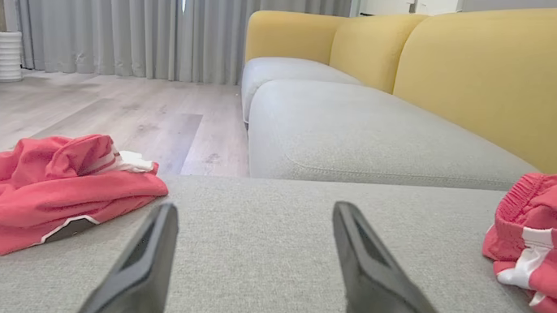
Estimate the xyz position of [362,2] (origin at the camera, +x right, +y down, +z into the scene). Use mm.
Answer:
(684, -1258, 3385)

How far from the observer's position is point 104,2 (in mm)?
3523

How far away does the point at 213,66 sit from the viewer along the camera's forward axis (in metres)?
3.779

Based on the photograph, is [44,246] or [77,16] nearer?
[44,246]

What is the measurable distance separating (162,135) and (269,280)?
5.886 ft

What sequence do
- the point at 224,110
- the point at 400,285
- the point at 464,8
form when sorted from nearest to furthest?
the point at 400,285 → the point at 464,8 → the point at 224,110

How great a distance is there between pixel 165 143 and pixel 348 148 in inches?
49.79

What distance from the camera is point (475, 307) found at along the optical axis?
29.2cm

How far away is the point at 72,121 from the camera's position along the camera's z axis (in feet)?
6.826

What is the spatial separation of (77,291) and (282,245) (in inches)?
6.56

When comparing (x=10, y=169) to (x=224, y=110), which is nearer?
(x=10, y=169)

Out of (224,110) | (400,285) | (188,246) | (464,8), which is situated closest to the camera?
(400,285)

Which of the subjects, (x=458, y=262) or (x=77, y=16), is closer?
(x=458, y=262)

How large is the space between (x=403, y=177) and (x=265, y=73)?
1372mm

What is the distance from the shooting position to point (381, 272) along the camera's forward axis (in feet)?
0.273

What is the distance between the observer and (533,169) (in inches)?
33.66

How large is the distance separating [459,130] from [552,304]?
0.846 metres

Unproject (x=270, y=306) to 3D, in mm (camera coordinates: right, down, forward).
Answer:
(-5, 105, 270)

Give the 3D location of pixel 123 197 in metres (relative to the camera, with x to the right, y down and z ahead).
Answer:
(-0.148, 0.039, 0.371)

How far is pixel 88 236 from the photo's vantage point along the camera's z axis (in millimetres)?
333

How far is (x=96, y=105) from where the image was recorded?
8.099 feet

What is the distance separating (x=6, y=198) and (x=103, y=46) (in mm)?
3754

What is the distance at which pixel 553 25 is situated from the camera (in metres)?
0.958
